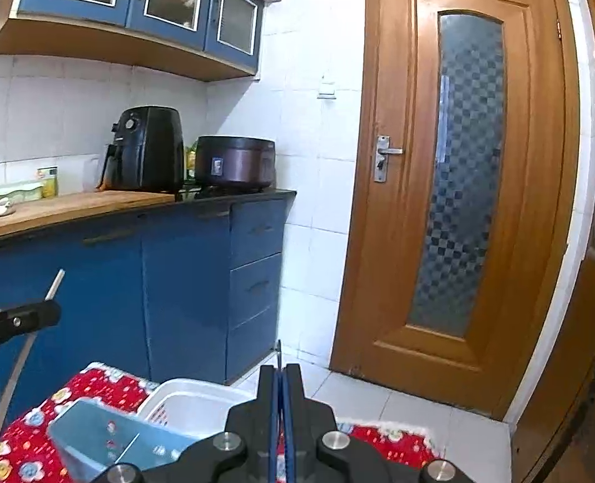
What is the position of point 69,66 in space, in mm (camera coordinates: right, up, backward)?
(-789, 667, -903)

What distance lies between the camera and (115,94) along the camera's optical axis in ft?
3.687

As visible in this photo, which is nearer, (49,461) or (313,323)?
(49,461)

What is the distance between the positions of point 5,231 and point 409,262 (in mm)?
1268

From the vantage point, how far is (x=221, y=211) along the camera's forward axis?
3.549 ft

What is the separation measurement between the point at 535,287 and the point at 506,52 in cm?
89.1

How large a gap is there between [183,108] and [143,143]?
0.632 meters

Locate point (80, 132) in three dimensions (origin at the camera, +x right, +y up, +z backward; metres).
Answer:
(-0.775, 0.429, -1.024)

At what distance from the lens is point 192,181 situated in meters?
1.338

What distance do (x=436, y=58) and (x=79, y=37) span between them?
121.4 centimetres

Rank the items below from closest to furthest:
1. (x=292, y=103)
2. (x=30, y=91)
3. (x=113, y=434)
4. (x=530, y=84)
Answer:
(x=113, y=434), (x=30, y=91), (x=530, y=84), (x=292, y=103)

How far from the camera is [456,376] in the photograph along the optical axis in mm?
1240

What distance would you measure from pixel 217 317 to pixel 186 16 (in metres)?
1.105

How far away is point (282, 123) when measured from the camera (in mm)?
1437

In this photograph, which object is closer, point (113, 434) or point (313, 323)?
point (113, 434)

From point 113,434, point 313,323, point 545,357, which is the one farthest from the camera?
point 313,323

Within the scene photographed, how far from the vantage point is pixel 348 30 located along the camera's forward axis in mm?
1226

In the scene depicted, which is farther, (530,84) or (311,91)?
(311,91)

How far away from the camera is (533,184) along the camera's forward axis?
1018mm

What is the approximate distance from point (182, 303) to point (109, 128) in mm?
762

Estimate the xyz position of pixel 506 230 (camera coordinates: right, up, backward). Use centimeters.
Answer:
(77.1, 6.4, -109.4)

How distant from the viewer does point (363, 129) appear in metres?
1.266

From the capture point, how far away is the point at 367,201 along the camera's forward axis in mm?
1309
